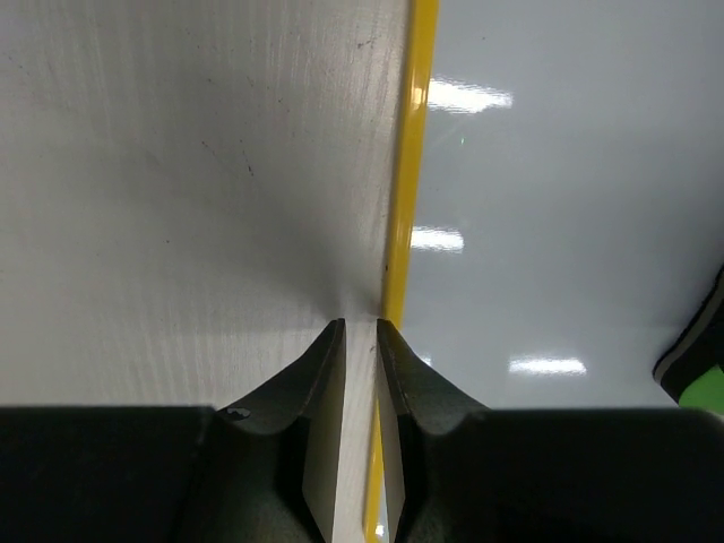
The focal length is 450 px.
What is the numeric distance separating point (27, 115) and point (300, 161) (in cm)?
6.9

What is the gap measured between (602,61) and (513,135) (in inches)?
1.21

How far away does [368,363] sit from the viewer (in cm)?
16.5

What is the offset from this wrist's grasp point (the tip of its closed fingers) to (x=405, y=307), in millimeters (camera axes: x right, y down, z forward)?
(16, -7, 4)

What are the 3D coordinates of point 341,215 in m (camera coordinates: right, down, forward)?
(-0.007, -0.019, 0.136)

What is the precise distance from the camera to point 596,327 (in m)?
0.171

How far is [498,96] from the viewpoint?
12.5 centimetres

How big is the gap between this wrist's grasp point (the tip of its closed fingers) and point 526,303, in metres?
0.062

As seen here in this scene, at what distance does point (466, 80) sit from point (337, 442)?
10.4cm

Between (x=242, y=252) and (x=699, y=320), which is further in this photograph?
(x=699, y=320)

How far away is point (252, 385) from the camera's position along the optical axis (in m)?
0.163

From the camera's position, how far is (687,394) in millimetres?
172

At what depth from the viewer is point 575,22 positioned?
0.118 m

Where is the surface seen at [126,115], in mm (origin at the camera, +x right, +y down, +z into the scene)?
(-62, -42, 115)

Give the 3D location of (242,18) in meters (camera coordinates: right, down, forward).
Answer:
(-0.030, -0.064, 0.108)

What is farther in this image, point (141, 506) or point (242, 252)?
point (242, 252)

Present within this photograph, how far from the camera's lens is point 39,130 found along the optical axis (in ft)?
0.372

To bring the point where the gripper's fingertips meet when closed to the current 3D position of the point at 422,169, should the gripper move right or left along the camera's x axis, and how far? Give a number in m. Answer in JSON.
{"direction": "right", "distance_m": 0.019}

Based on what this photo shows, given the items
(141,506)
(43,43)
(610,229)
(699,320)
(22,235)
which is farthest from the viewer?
(699,320)

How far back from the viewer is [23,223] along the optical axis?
12.4 centimetres

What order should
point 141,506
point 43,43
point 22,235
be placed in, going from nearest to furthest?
1. point 141,506
2. point 43,43
3. point 22,235

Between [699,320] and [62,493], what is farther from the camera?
[699,320]

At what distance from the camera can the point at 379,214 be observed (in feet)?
0.451

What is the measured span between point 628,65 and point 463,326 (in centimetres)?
9.5

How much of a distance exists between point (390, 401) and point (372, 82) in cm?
8.4

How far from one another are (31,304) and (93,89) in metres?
0.070

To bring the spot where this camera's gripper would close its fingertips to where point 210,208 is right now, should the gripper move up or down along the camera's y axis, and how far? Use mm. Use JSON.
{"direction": "up", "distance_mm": 38}
